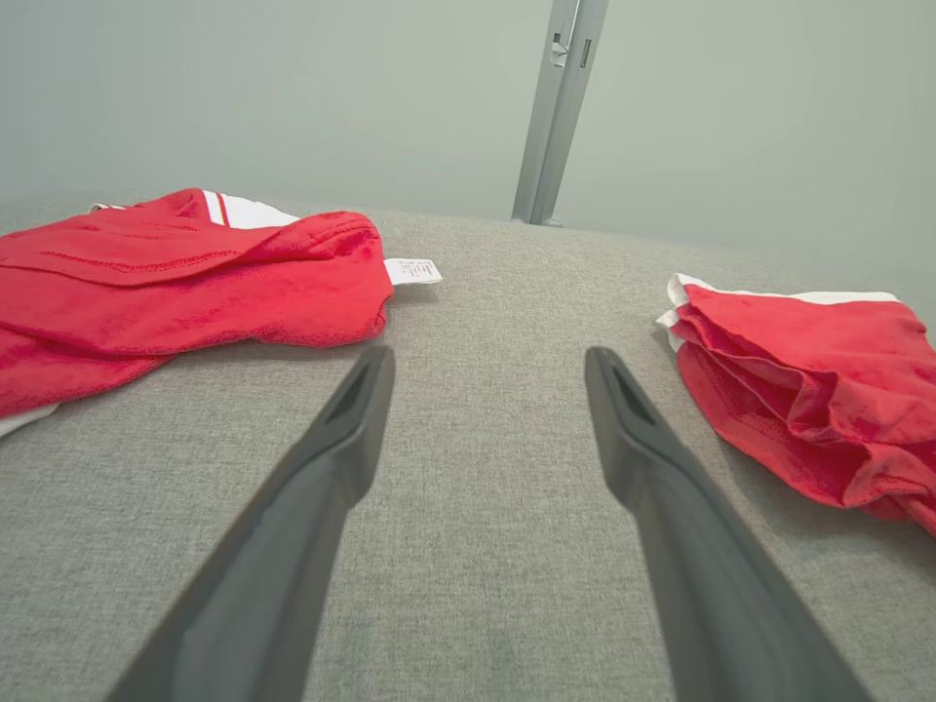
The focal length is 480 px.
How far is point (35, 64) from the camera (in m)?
0.587
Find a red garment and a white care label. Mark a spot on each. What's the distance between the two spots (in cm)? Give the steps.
Red garment: at (1, 328), depth ≈ 19.7 cm
White care label: at (409, 269), depth ≈ 28.9 cm
Difference in the image plane ≈ 16.9 cm
Depth difference = 28.9 - 19.7 = 9.2 cm
Distance = √(difference in the image plane² + depth difference²) = √(16.9² + 9.2²) = 19.2 cm
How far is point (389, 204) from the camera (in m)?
0.740
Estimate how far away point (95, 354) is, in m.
0.215
